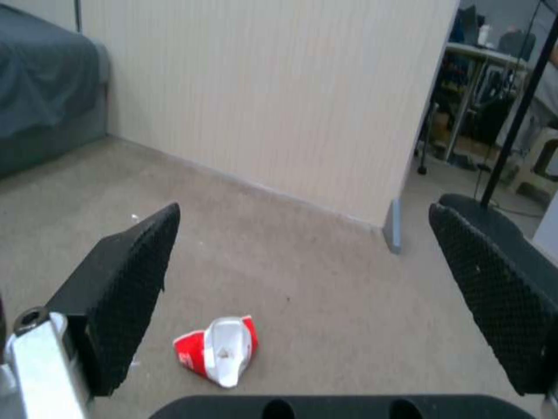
Which would the camera see as farther away: the spot at x=317, y=297 or the cup at x=219, y=350?
the spot at x=317, y=297
Find the depth of the spot at x=256, y=297.
70.6cm
Pick the nearer of the spot at x=533, y=155 and the spot at x=248, y=57.
the spot at x=248, y=57
By what amount is the spot at x=54, y=69 deeper than the spot at x=390, y=318?
13.7cm
Give the depth of the spot at x=316, y=166 relative to the camera.
115.5cm
